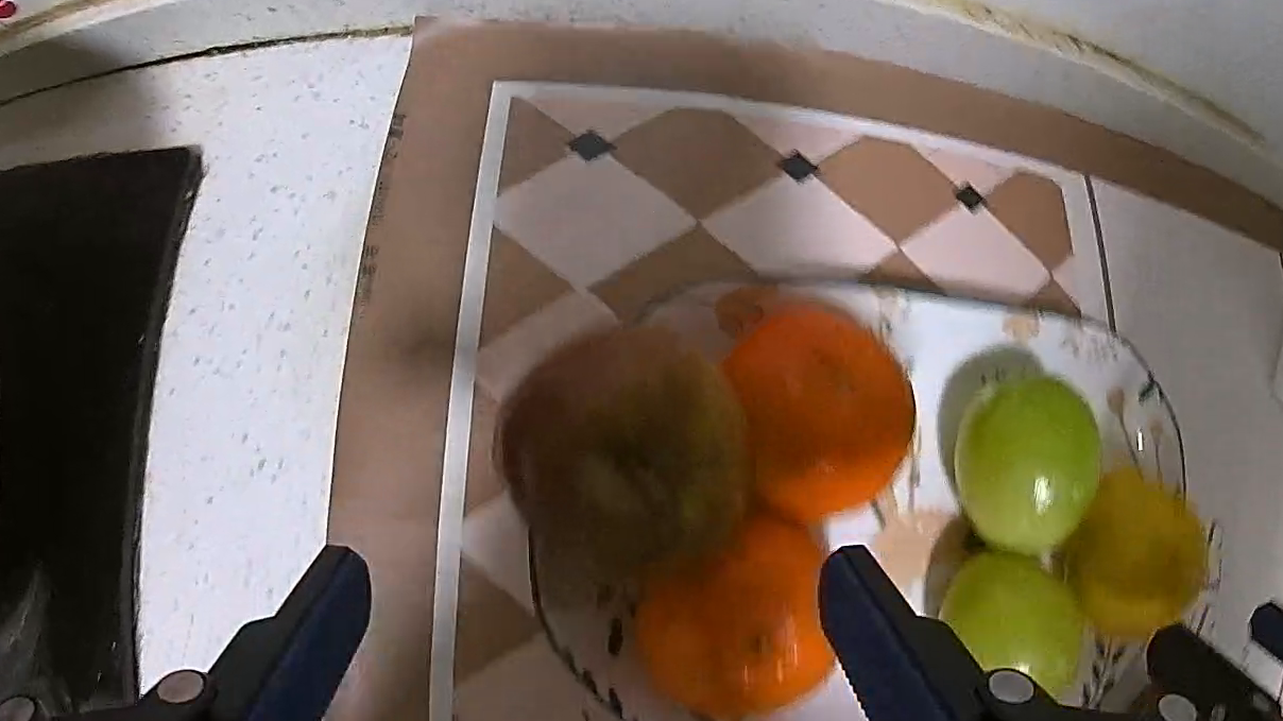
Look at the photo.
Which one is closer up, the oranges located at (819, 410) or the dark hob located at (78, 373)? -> oranges
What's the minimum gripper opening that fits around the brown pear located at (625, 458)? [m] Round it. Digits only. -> 0.06
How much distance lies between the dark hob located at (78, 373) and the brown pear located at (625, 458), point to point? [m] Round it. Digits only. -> 0.24
